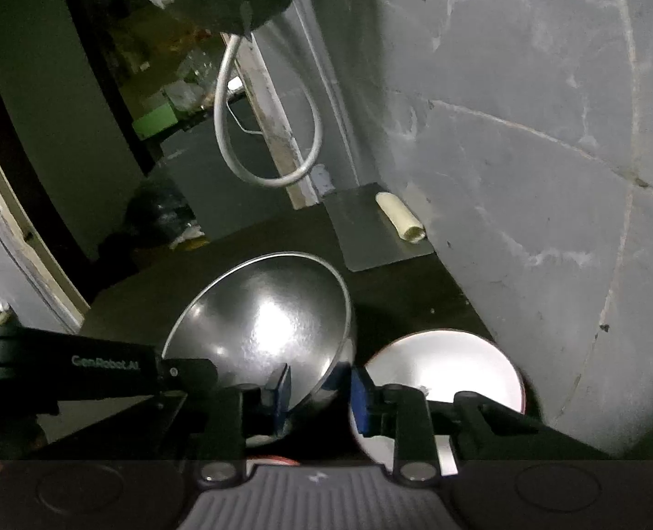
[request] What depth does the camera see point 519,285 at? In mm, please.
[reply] 154 millimeters
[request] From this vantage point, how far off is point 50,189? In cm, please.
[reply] 123.4 centimeters
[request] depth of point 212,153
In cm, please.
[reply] 98.9 centimeters
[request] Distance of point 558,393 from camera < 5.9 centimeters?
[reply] No
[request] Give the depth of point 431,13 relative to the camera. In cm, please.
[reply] 12.7 centimeters
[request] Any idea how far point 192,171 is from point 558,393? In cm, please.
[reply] 109.8 centimeters
